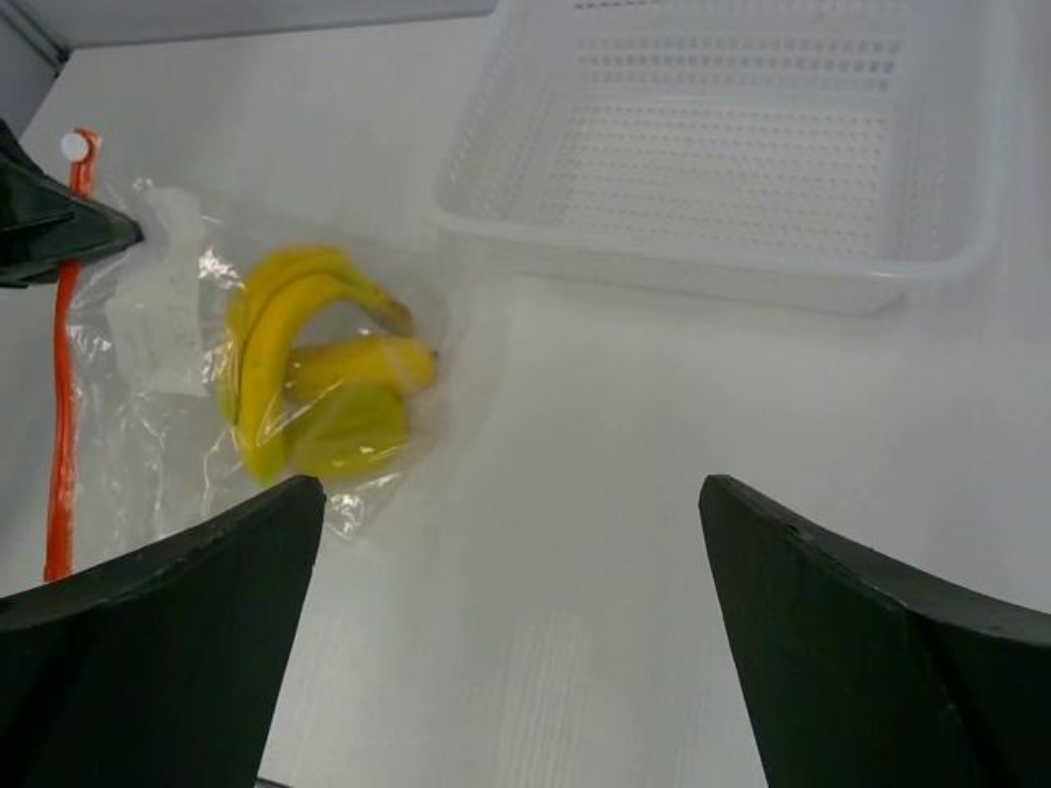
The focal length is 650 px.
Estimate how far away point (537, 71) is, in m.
0.531
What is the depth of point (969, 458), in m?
0.386
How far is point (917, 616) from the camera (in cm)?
7.3
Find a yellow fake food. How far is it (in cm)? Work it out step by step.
Pixel: (348, 386)
Edge pixels: (315, 247), (335, 476)
Size in pixels = √((335 − 315)² + (476 − 247)²) = 230 px
True size ≈ 15.8 cm
Distance from the camera = focal length × true size / size in pixels = 650 × 15.8 / 230 = 44.7 cm
